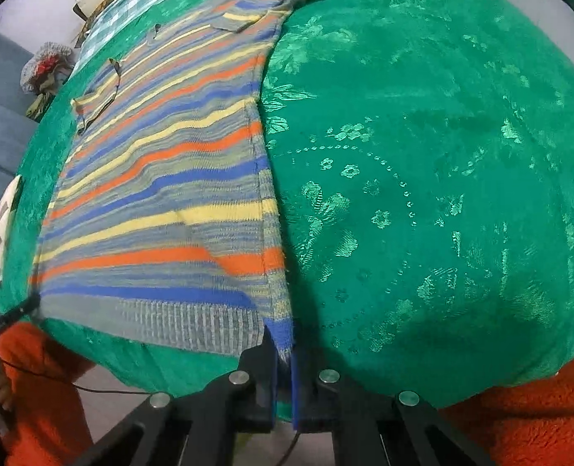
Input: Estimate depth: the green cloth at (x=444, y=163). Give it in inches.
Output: Roughly 4.1 in from the viewpoint.
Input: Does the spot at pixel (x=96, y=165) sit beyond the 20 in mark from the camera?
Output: no
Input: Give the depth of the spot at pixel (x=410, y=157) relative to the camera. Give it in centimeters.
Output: Roughly 11.2 cm from the viewpoint.
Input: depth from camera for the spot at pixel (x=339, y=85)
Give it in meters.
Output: Close to 0.141 m.
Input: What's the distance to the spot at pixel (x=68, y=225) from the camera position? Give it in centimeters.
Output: I'd estimate 21.2 cm.
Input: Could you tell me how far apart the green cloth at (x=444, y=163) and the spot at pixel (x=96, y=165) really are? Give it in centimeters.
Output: The distance is about 31.3 cm.
